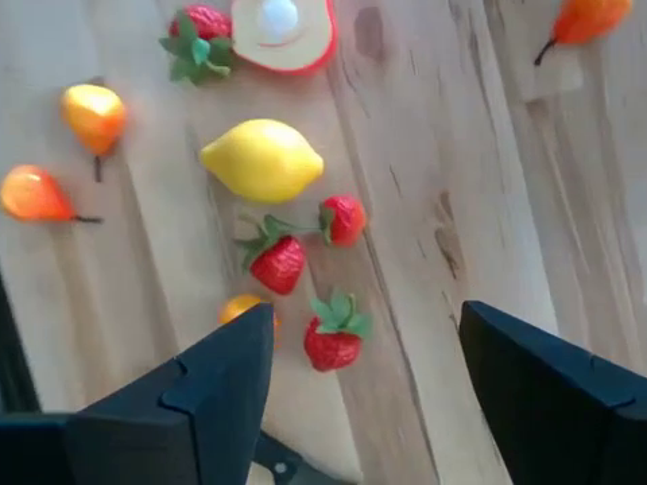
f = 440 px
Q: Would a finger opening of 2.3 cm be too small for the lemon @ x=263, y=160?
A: Yes.
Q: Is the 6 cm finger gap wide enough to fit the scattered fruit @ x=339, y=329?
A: Yes.
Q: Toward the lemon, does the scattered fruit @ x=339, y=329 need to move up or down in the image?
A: Up.
